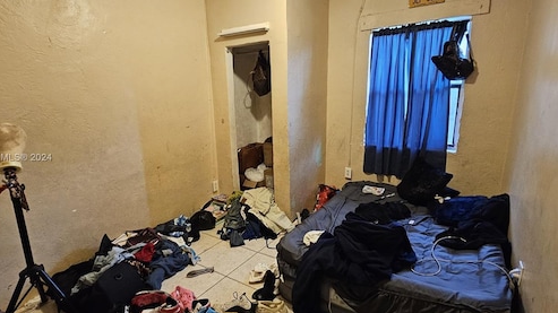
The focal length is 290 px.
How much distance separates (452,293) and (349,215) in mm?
962

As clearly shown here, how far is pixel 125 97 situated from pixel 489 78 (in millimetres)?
3284

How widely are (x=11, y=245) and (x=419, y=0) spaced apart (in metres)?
3.95

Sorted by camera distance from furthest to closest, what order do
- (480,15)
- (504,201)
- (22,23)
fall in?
(480,15), (504,201), (22,23)

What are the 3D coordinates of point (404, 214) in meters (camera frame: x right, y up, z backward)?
(1.10, -0.51, -2.59)

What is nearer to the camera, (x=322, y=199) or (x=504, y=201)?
(x=504, y=201)

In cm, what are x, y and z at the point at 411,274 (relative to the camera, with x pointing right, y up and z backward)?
(78, -70, -175)

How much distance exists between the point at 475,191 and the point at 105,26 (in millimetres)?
3706

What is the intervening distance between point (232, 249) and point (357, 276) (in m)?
1.40

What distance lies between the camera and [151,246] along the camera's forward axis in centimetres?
247

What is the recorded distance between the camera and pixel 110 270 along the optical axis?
2.04 meters

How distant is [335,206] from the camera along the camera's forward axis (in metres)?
2.84

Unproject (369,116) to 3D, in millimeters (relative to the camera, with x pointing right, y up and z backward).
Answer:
(1002, 440, -3285)

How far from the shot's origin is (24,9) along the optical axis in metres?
1.90

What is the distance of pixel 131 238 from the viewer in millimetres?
2571

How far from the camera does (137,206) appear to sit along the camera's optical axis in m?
2.76

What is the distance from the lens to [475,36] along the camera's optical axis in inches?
106

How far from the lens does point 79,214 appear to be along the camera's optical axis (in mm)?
2323

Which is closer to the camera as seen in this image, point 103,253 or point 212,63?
point 103,253

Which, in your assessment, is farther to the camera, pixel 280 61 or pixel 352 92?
pixel 352 92

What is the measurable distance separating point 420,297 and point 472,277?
397 mm

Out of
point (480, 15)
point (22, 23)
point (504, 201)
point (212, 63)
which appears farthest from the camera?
point (212, 63)

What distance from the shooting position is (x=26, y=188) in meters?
2.00
